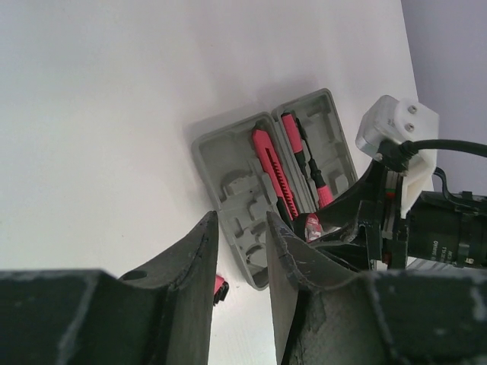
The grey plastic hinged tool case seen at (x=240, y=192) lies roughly 20.7 cm from the fingertips.
